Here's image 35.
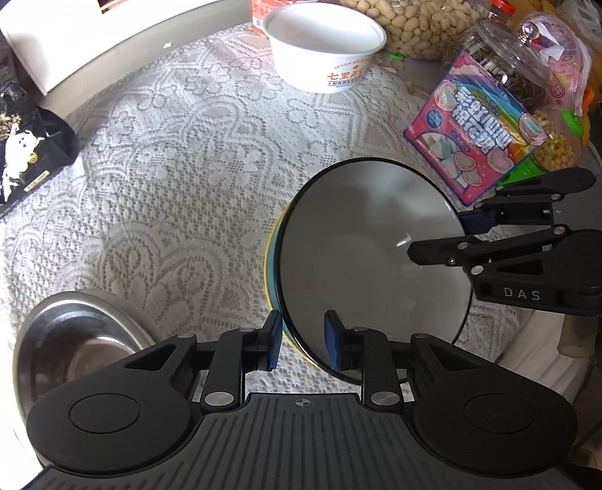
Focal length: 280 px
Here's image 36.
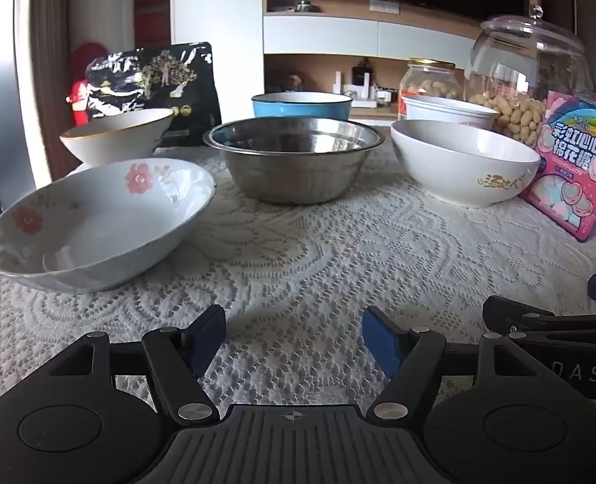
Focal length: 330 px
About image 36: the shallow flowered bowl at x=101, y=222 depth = 25.4 centimetres
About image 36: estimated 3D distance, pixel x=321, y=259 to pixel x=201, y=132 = 34.0 centimetres
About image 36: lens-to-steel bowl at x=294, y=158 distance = 23.9 centimetres
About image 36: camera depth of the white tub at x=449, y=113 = 36.4 centimetres
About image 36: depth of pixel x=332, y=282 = 20.1 centimetres
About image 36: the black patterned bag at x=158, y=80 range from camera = 43.2 centimetres
